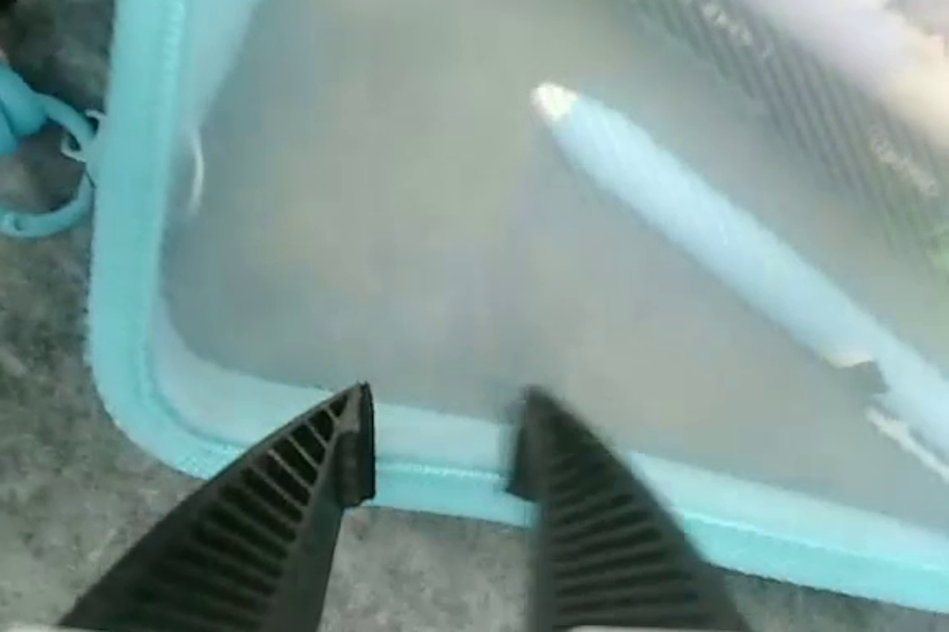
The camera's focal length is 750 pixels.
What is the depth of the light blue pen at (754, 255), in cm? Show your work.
Actual span ≈ 1.3 cm
Endpoints: (730, 288), (773, 232)
Apparent span = √((773 - 730)² + (288 - 232)²) = 71 px
Distance from the camera = focal length · actual span / apparent span = 750 · 1.3 / 71 = 13.7 cm
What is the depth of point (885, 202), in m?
0.141
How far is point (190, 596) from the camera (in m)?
0.084
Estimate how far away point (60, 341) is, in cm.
13.8
